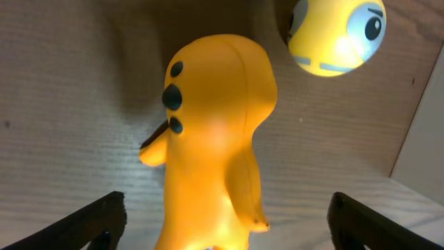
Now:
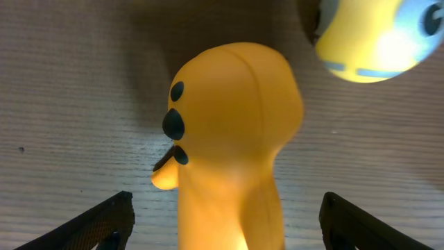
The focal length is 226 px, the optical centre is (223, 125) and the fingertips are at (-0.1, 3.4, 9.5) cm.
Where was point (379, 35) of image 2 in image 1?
[337, 37]
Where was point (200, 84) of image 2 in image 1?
[198, 63]
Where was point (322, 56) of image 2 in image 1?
[293, 52]
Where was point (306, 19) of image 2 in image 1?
[280, 21]
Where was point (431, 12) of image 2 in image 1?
[373, 22]
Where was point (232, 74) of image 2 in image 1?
[223, 57]
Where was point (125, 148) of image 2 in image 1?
[113, 127]
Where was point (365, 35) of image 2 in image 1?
[328, 36]
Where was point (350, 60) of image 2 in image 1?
[315, 55]
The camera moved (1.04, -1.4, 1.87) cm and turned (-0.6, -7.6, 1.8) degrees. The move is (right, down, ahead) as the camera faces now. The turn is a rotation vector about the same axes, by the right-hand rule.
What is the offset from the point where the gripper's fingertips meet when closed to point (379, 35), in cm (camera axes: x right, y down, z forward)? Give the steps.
Match in image 1: (337, 37)
Lens distortion: small
Corrected for the turn = (337, 37) rotated by (0.6, 7.6, -1.8) degrees = (375, 23)
Disparity in y = 23 - 35 = -12 px
Pixels from centre = 23 - 125 = -102 px
Depth = (focal length × move down - pixels from centre × move ahead) / disparity = (226 × (-1.4) - (-102) × 1.87) / (-12) = (-316.4 - (-190.74)) / (-12) = -125.66 / (-12) = 10.5 cm
Right of the camera = (x - centre x) × depth / focal length = (379 - 223) × 10.5 / 226 = 7.2 cm
Down from the camera = (y - centre y) × depth / focal length = (35 - 125) × 10.5 / 226 = -4.2 cm
From the fingertips = (right, down, depth) - fingertips = (7.2, -4.2, 10.5) - (-0.1, 3.4, 9.5) = (7.3, -7.6, 1.0) cm
Between the fingers? no
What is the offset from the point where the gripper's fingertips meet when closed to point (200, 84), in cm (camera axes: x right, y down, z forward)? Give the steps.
Match in image 1: (198, 63)
Lens distortion: small
Corrected for the turn = (198, 63) rotated by (0.6, 7.6, -1.8) degrees = (226, 61)
Disparity in x = 226 - 200 = 26 px
Pixels from centre = 226 - 223 = 3 px
Depth = (focal length × move right - pixels from centre × move ahead) / disparity = (226 × 1.04 - 3 × 1.87) / 26 = (235.04 - 5.61) / 26 = 229.43 / 26 = 8.8 cm
Right of the camera = (x - centre x) × depth / focal length = (200 - 223) × 8.8 / 226 = -0.9 cm
Down from the camera = (y - centre y) × depth / focal length = (84 - 125) × 8.8 / 226 = -1.6 cm
From the fingertips = (right, down, depth) - fingertips = (-0.9, -1.6, 8.8) - (-0.1, 3.4, 9.5) = (-0.8, -5.0, -0.7) cm
Between the fingers? no
